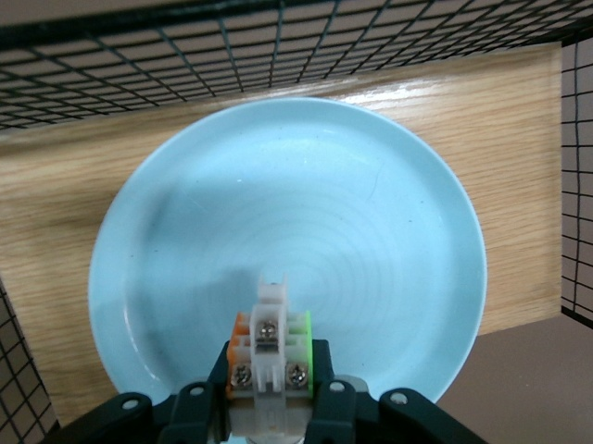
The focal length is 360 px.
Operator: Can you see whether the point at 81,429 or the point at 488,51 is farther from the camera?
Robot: The point at 488,51
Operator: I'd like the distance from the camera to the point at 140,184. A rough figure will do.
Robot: 152 millimeters
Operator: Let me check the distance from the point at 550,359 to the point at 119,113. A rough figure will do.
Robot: 507 millimeters
